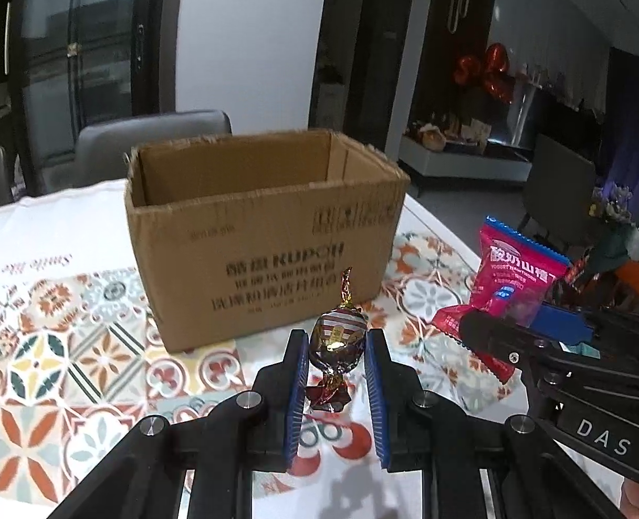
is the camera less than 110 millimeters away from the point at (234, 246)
no
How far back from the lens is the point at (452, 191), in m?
about 2.575 meters
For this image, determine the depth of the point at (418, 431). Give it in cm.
about 6.9 centimeters
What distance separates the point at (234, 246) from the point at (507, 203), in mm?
about 2986 millimeters
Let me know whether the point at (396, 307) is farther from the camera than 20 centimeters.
yes
